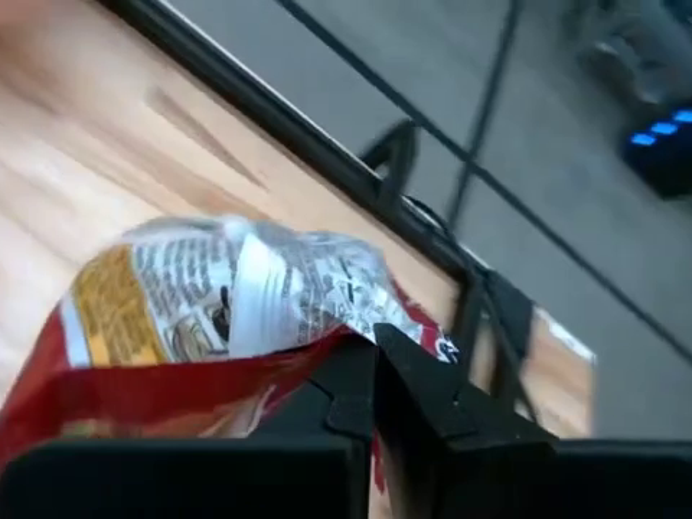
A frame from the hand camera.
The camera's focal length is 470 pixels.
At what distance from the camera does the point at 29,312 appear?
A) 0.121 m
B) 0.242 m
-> B)
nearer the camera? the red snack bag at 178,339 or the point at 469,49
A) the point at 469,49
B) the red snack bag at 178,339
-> B)
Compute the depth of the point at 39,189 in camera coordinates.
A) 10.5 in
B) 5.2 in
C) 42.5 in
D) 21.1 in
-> A)
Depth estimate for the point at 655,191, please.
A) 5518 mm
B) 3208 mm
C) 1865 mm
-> B)
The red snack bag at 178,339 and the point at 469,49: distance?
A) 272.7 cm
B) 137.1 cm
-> A)
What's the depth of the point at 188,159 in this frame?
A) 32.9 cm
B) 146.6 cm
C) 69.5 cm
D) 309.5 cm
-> A)
